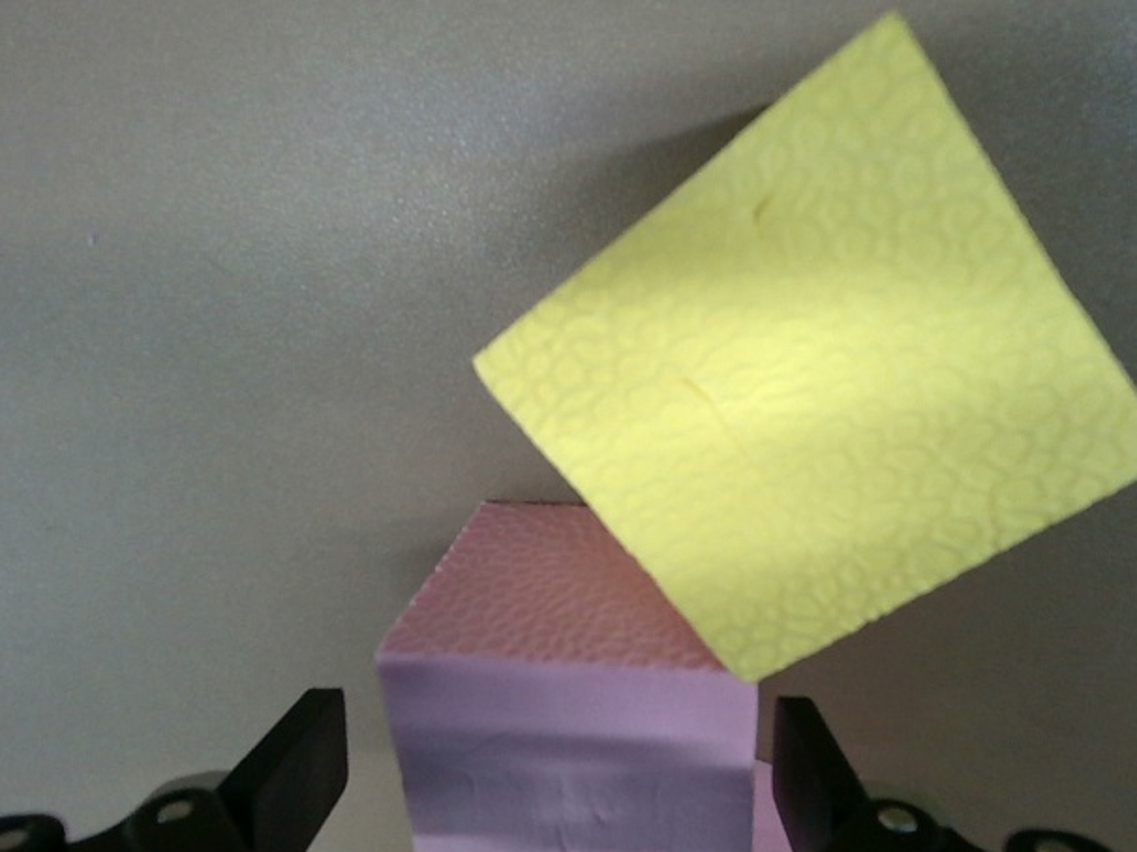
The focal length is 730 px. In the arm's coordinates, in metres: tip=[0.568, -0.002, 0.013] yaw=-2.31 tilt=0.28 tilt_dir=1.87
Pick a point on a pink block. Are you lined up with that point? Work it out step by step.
Pink block: pixel (573, 736)
Spot straight below the gripper: (560, 733)
Offset right in the picture ≈ 0.012 m
Offset up in the picture ≈ 0.035 m
Picture right, in the arm's axes = (cos(yaw), sin(yaw)) = (cos(-2.31), sin(-2.31)) = (-0.674, -0.739)
Picture up, in the arm's axes = (-sin(yaw), cos(yaw)) = (0.739, -0.674)
Move = offset right · picture right + offset up · picture up = 0.012 · (-0.674, -0.739) + 0.035 · (0.739, -0.674) = (0.018, -0.032) m
Target = tip + move = (0.568, -0.002) + (0.018, -0.032) = (0.586, -0.034) m
Distance to move = √(0.018² + (-0.032)²) = 0.037 m
Lined up (within 0.02 m)? 0.037 ≥ 0.02, so no
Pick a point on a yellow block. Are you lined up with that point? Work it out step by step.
Yellow block: pixel (828, 383)
Spot straight below the gripper: (560, 733)
Offset right in the picture ≈ 0.045 m
Offset up in the picture ≈ 0.092 m
Picture right, in the arm's axes = (cos(yaw), sin(yaw)) = (cos(-2.31), sin(-2.31)) = (-0.674, -0.739)
Picture up, in the arm's axes = (-sin(yaw), cos(yaw)) = (0.739, -0.674)
Move = offset right · picture right + offset up · picture up = 0.045 · (-0.674, -0.739) + 0.092 · (0.739, -0.674) = (0.038, -0.095) m
Target = tip + move = (0.568, -0.002) + (0.038, -0.095) = (0.606, -0.097) m
Distance to move = √(0.038² + (-0.095)²) = 0.102 m
Lined up (within 0.02 m)? 0.102 ≥ 0.02, so no
